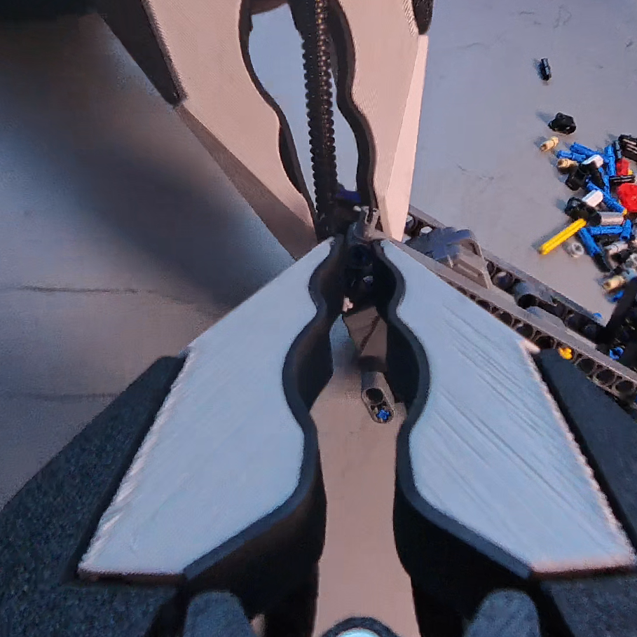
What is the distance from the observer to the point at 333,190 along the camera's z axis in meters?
0.161

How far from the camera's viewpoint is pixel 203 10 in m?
0.139

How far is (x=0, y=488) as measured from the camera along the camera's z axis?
16.6cm

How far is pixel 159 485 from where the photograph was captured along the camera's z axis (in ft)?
0.247

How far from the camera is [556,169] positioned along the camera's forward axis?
303 millimetres

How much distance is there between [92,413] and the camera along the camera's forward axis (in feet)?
0.595

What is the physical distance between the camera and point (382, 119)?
0.492 ft

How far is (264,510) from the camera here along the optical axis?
2.80 inches

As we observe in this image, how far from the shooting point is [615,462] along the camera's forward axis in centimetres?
7.4
